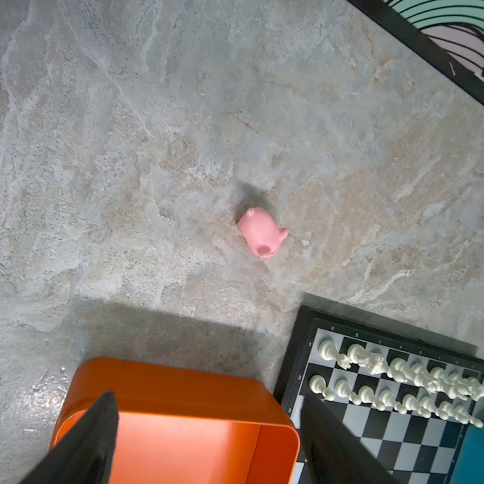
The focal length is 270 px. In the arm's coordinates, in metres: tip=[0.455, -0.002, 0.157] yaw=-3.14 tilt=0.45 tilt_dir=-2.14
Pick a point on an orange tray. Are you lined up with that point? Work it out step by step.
Orange tray: pixel (174, 381)
Going straight down, the gripper lands at: (161, 296)
Gap right in the picture ≈ 0.007 m
Gap up in the picture ≈ -0.061 m
Picture right, in the arm's axes = (cos(yaw), sin(yaw)) = (cos(-3.14), sin(-3.14)) = (-1.000, -0.002)
Picture up, in the arm's axes = (-sin(yaw), cos(yaw)) = (0.002, -1.000)
Move = gap right · picture right + gap up · picture up = 0.007 · (-1.000, -0.002) + (-0.061) · (0.002, -1.000) = (-0.007, 0.061) m
Goal = tip + move = (0.455, -0.002) + (-0.007, 0.061) = (0.448, 0.059) m
Distance to move = √((-0.007)² + 0.061²) = 0.061 m
Lined up (within 0.02 m)? 0.061 ≥ 0.02, so no
